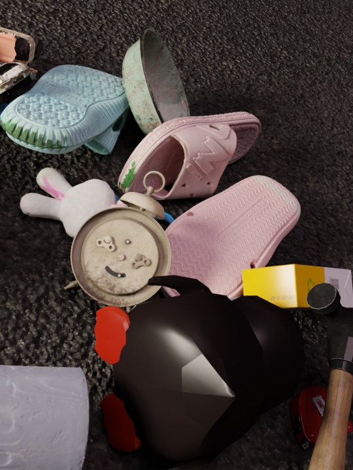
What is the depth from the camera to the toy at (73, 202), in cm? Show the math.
Edge pixels: (40, 170), (113, 206)
Actual size across the view ≈ 8.6 cm
Size in pixels = sqrt((113 - 40)^2 + (206 - 170)^2) = 81 px
Focal length ≈ 600 px
Depth = focal length * actual size / size in pixels = 600 * 8.6 / 81 = 63.7 cm
